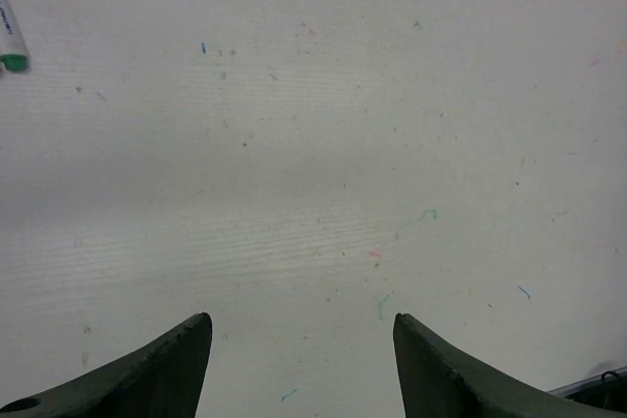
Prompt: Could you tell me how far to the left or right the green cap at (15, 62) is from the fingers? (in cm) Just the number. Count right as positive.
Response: -16.4

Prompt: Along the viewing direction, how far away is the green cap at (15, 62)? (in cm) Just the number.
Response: 21.9

